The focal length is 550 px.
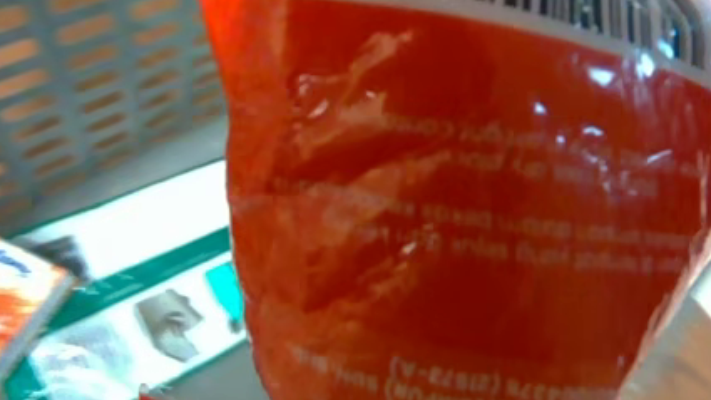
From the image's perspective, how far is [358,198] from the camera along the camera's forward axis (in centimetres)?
5.6

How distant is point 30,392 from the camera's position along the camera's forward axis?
1.153 feet

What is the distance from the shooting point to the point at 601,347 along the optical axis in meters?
0.054

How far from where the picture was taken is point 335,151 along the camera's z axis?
57 millimetres

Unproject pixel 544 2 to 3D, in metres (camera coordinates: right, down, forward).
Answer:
(0.019, -0.020, 0.052)

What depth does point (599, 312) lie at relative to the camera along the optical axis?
5.3 centimetres

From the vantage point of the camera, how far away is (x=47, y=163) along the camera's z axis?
35.5cm

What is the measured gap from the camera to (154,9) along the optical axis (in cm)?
29.7

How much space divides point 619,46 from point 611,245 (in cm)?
2.1

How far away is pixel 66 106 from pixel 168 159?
0.112m

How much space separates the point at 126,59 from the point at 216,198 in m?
0.135

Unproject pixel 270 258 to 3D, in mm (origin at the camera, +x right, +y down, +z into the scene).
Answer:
(-9, 7, 63)

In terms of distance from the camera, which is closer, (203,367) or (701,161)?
(701,161)

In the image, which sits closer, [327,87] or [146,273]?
[327,87]

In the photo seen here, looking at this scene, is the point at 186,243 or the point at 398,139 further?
the point at 186,243

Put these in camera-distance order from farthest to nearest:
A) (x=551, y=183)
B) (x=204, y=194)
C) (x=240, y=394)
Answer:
1. (x=204, y=194)
2. (x=240, y=394)
3. (x=551, y=183)

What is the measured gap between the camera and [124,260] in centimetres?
38.8

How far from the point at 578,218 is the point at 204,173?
1.319 feet

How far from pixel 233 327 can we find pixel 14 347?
125 millimetres

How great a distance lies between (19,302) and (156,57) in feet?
0.533

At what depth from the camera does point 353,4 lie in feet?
0.178

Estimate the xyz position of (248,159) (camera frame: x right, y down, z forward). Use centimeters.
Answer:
(-1.2, -0.5, 6.3)

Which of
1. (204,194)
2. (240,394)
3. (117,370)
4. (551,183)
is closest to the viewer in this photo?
(551,183)
